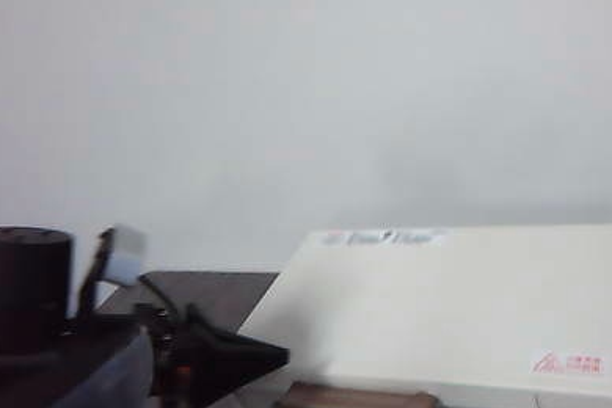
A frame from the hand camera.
Sideways adjustment for the oven?
A. 5.3 cm to the right
B. 5.3 cm to the left
A
So how far away from us is the oven in this picture?
A. 54.4 cm
B. 105.0 cm
A
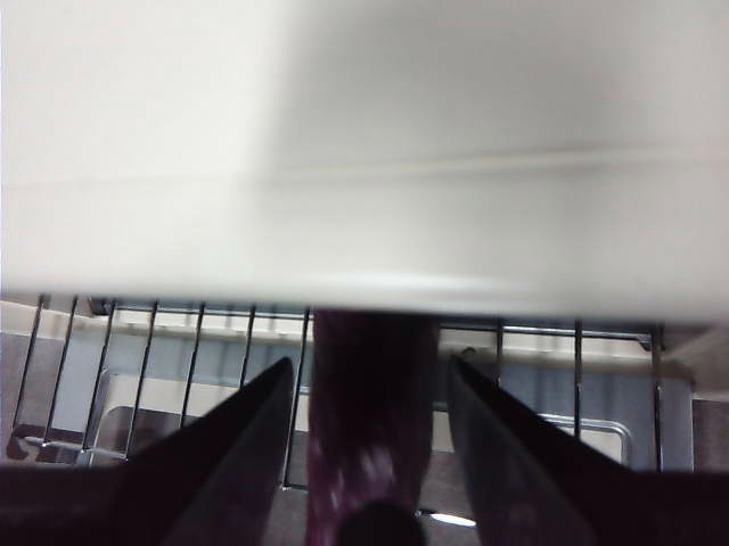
So how far away from us is the eggplant near <370, 432> in this picture?
A. 6.0 cm
B. 12.8 cm
C. 27.1 cm
D. 2.8 cm
B
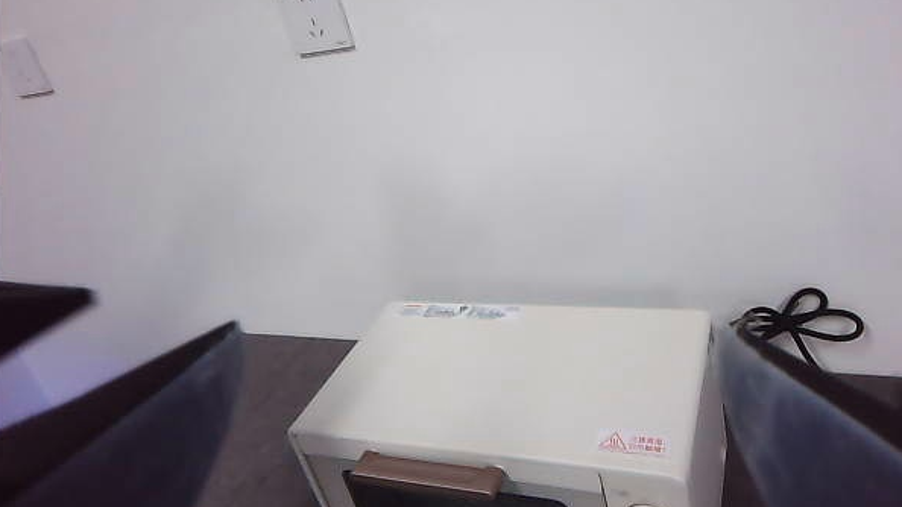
So how far away from us is the oven near <523, 445> in this picture?
A. 55.1 cm
B. 245.3 cm
C. 116.2 cm
A
